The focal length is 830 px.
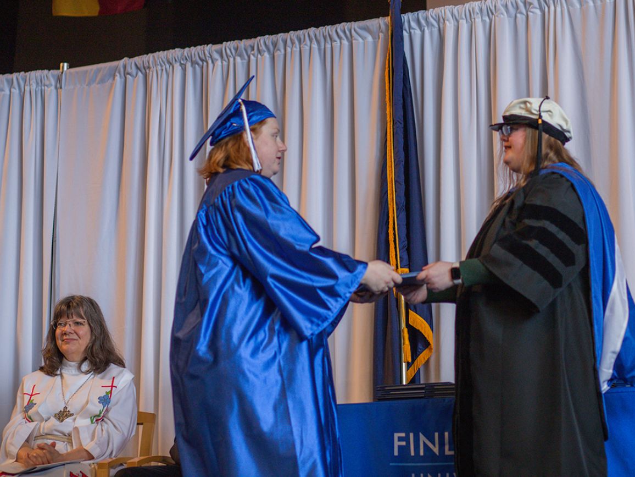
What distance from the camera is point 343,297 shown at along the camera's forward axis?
2.53m

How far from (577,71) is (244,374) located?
7.78ft

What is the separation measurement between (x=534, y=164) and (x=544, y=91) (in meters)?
1.30

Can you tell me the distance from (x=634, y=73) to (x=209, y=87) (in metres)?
2.26

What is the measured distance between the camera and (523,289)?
97.9 inches

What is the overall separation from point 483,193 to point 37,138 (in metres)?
2.75

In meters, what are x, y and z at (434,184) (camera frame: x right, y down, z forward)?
(0.58, -0.27, 4.15)

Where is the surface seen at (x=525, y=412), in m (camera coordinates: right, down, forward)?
(0.63, 0.52, 2.48)

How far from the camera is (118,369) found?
159 inches

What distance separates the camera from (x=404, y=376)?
3840 mm

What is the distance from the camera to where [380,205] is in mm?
4093

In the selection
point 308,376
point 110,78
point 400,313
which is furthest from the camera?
point 110,78

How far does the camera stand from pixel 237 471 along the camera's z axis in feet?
7.75

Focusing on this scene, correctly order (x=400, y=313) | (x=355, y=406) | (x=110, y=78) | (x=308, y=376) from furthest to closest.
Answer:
(x=110, y=78) > (x=400, y=313) > (x=355, y=406) > (x=308, y=376)

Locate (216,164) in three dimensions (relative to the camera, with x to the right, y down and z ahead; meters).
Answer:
(-0.34, -0.25, 2.79)

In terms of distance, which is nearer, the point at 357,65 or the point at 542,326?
the point at 542,326

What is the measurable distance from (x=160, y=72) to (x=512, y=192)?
269 cm

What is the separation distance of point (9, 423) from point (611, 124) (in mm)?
3131

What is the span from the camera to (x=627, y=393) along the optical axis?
2.71 m

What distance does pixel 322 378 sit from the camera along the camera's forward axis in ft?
8.36

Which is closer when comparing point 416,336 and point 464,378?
point 464,378

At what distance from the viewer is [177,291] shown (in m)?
2.65
